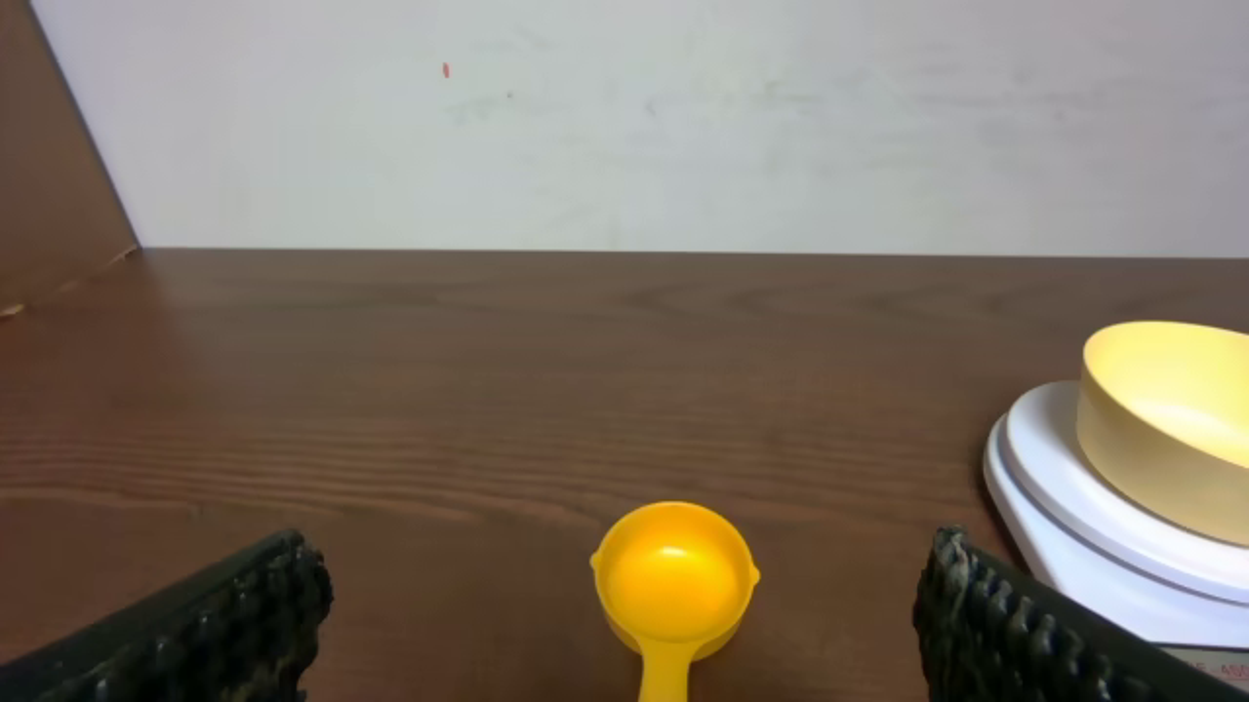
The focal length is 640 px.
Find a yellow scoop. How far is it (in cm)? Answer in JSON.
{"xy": [670, 562], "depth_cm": 28.9}
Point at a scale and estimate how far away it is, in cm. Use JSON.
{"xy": [1156, 576], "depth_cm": 25.7}
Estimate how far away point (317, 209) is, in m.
0.610
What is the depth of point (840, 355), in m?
0.447
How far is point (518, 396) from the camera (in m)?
0.412
